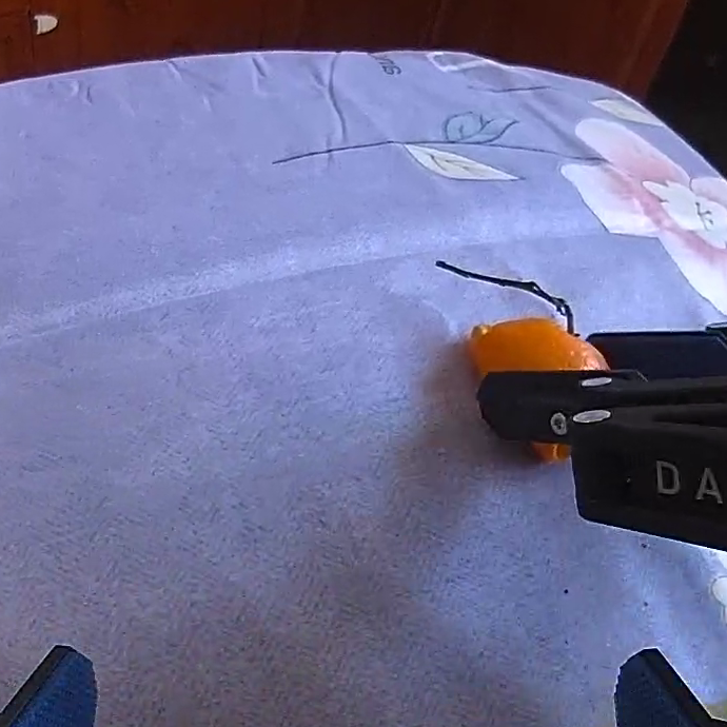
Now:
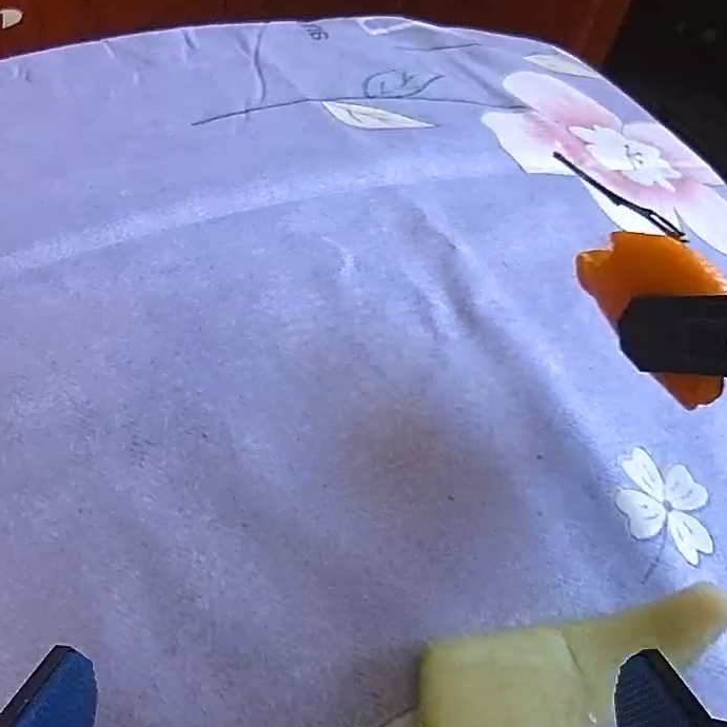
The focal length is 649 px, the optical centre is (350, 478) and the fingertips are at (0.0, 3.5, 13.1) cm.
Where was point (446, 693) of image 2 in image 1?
out of view
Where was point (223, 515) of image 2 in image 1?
[347, 611]
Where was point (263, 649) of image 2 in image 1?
out of view
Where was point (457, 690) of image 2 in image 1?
out of view
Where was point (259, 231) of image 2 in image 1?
[358, 290]
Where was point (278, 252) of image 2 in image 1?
[380, 315]
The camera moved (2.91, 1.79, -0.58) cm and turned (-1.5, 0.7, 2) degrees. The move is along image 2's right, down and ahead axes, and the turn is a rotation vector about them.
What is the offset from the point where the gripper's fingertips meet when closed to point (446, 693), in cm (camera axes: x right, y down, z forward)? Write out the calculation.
In image 1: out of view, so can't triangulate
Depth by eye ≈ 13.4 cm
Right of the camera ≈ 2.1 cm
Down from the camera ≈ 4.7 cm
From the fingertips = (right, down, depth) − fingertips = (2.1, 4.7, 13.4) − (0.0, 3.5, 13.1) = (2.1, 1.2, 0.3) cm
Between the fingers? maybe
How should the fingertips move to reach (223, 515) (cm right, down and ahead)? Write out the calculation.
In image 1: (347, 611)
Lens distortion: small
With the camera's turn undone = (347, 611) rotated by (1.5, -0.7, -2) degrees = (343, 594)
Disparity in x = 343 − 223 = 120 px
Pixels from centre = 343 − 350 = -7 px
Depth = (focal length × move right − pixels from centre × move ahead) ÷ disparity = (649 × 2.91 − (-7) × (-0.58)) ÷ 120 = (1888.59 − 4.06) ÷ 120 = 1884.53 ÷ 120 = 15.7 cm
Right of the camera = (x − centre x) × depth ÷ focal length = (223 − 350) × 15.7 ÷ 649 = -3.1 cm
Down from the camera = (y − centre y) × depth ÷ focal length = (515 − 478) × 15.7 ÷ 649 = 0.9 cm
From the fingertips = (right, down, depth) − fingertips = (-3.1, 0.9, 15.7) − (0.0, 3.5, 13.1) = (-3.1, -2.6, 2.6) cm
Between the fingers? no
